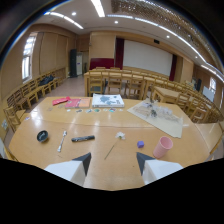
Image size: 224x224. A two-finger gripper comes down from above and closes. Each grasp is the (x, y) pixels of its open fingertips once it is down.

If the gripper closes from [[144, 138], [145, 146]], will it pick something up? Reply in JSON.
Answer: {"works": false, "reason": "misses"}

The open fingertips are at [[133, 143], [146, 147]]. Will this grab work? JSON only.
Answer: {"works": true}

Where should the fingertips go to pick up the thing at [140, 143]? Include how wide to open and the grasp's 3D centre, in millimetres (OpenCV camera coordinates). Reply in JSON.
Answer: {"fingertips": [[134, 145], [145, 144]], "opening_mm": 65, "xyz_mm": [155, 181, 446]}

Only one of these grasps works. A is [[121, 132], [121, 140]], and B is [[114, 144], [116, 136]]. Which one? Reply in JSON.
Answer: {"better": "A", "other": "finger_hits_object"}

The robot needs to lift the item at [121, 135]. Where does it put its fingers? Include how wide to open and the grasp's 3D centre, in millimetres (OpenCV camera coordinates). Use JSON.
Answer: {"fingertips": [[113, 134], [127, 136]], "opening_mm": 79, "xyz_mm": [50, 137, 500]}

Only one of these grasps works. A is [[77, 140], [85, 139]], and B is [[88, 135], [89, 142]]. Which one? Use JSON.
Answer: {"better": "B", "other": "too_narrow"}

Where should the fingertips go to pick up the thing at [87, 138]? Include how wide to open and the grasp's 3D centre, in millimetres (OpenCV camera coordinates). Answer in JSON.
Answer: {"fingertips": [[84, 135], [87, 142]], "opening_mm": 52, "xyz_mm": [-146, 149, 458]}

